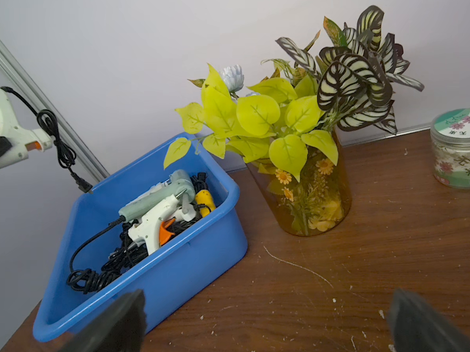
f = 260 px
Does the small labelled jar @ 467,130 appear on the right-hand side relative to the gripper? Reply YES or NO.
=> YES.
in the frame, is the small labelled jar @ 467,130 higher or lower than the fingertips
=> Higher.
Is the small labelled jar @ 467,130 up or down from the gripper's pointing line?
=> Down.
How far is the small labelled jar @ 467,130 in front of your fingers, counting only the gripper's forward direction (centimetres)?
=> 29.1 centimetres.
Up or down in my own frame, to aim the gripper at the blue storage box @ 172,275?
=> Down.
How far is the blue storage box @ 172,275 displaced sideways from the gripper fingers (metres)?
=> Left: 0.134 metres.
